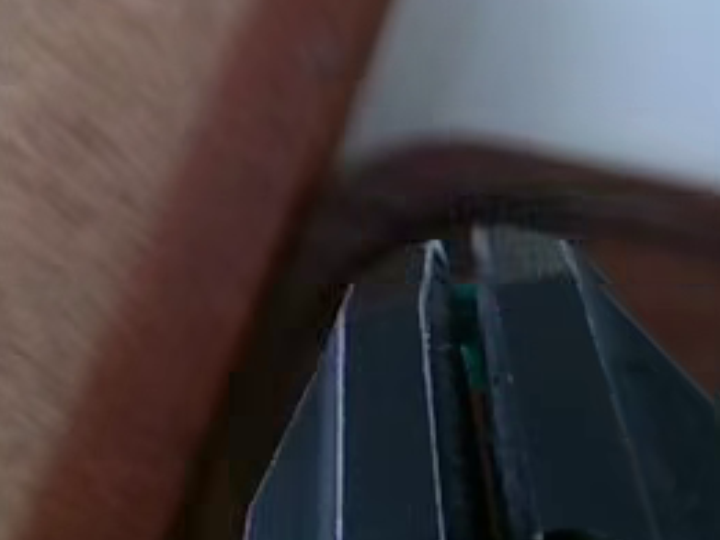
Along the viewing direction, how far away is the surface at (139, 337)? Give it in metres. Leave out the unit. 0.141
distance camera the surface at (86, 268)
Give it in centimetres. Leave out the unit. 14.7
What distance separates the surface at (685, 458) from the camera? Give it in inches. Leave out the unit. 2.6
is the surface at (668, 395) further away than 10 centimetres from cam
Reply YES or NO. NO
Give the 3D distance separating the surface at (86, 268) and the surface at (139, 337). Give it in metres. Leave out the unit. 0.013
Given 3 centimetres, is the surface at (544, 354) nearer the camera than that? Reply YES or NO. NO
